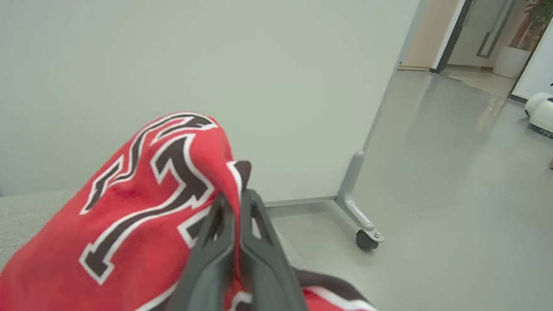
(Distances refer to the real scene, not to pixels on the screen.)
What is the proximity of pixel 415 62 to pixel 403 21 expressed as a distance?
136.61 inches

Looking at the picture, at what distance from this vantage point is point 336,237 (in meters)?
1.053

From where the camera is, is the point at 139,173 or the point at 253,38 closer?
the point at 139,173

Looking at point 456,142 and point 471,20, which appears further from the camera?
point 471,20

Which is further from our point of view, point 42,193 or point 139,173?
point 42,193

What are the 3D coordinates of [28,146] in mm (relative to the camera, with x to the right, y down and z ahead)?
(-510, -22, 568)

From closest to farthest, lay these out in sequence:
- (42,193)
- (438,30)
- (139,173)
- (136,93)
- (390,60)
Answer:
(139,173) < (42,193) < (136,93) < (390,60) < (438,30)

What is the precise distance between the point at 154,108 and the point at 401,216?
38.06 inches

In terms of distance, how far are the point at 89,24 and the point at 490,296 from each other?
1217 mm

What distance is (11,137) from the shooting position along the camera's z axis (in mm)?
547

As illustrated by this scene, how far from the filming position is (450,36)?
3.995 metres

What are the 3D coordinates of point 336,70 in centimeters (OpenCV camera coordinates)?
(14.4, -20.9, 81.8)

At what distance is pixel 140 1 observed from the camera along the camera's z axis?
1.817 ft

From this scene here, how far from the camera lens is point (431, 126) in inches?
86.55

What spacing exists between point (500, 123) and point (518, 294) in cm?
189.6

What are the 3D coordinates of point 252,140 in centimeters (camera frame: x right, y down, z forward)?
(-6.4, -3.7, 81.4)

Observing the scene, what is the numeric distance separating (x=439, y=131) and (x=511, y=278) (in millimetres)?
1250

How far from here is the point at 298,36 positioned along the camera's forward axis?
2.396 feet

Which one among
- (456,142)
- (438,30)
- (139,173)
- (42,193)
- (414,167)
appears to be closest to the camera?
(139,173)

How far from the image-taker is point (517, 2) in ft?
14.332

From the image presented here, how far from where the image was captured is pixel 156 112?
0.663m

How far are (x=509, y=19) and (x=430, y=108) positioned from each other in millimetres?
2972

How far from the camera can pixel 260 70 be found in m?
0.729
